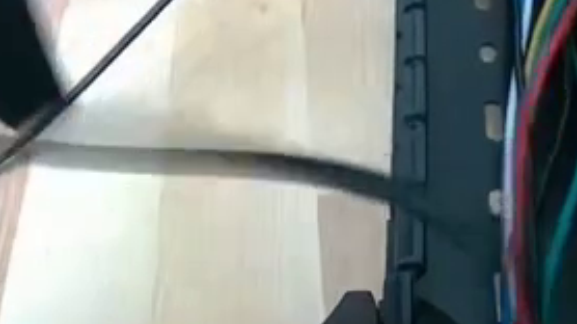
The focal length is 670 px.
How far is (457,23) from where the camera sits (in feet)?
0.629

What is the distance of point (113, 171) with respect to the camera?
8.65 inches

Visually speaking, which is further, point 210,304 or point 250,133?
point 250,133

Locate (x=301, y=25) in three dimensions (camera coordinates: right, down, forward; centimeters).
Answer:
(0.5, -4.8, 24.1)

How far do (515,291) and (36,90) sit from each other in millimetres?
106

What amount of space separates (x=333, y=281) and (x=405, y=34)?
2.89 inches

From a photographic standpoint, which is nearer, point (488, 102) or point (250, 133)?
point (488, 102)

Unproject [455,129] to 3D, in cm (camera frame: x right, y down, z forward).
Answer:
(4.3, -0.8, 17.1)

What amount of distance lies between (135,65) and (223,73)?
0.114ft

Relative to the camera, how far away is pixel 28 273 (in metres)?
0.203

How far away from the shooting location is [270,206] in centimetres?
19.8

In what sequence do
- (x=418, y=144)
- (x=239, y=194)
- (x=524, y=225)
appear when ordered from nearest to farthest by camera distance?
(x=418, y=144), (x=524, y=225), (x=239, y=194)

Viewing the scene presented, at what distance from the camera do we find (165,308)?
186mm

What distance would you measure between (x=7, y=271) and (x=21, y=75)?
0.413ft

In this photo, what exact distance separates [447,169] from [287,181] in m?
0.055

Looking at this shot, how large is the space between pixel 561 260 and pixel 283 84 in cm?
11.0

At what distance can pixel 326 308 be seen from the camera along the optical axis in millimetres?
175

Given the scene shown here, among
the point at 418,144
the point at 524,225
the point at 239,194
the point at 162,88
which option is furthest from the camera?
the point at 162,88

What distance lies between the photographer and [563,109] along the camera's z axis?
173 mm

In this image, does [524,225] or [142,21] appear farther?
[142,21]

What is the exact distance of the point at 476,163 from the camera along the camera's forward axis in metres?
0.165

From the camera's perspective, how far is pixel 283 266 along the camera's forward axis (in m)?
0.185

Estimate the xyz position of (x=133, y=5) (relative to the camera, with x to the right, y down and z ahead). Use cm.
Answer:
(-6.0, -6.0, 26.8)
